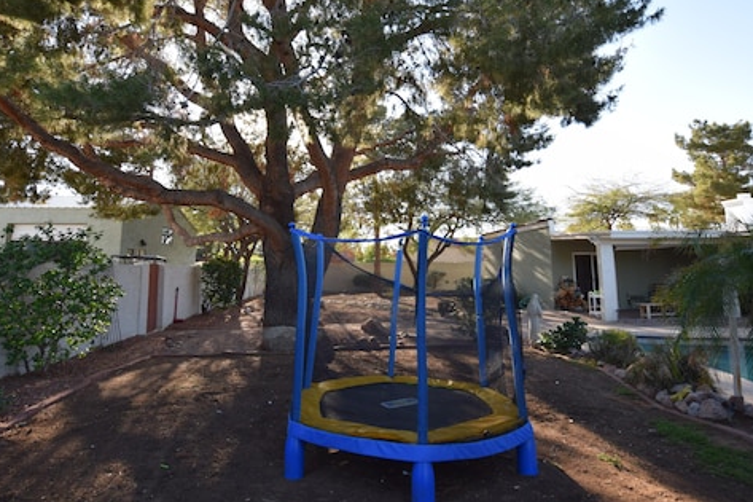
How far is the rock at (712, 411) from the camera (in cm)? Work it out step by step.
Endpoints: (698, 407), (730, 414)
Physical size ≈ 32.6 cm
Size in pixels = sqrt((730 - 698)^2 + (414 - 407)^2) = 33 px
Focal length ≈ 550 px
Depth = focal length * physical size / size in pixels = 550 * 32.6 / 33 = 543.3 cm
